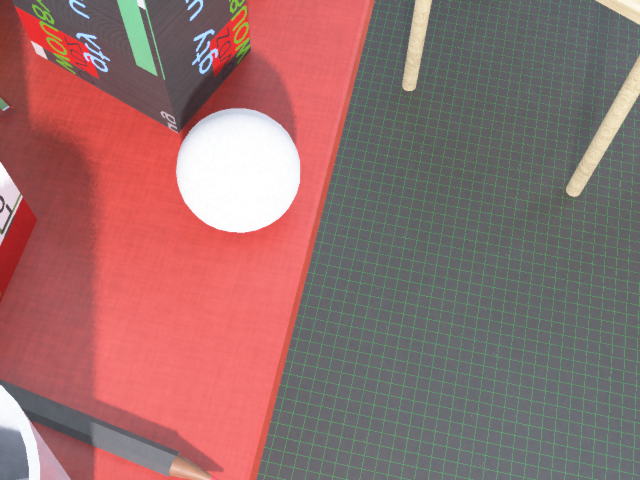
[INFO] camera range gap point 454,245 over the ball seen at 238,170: 108.0 centimeters
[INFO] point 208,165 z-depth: 33.7 centimeters
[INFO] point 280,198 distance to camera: 34.8 centimeters
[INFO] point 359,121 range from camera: 153.6 centimeters
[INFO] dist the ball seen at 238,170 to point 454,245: 111.5 centimeters
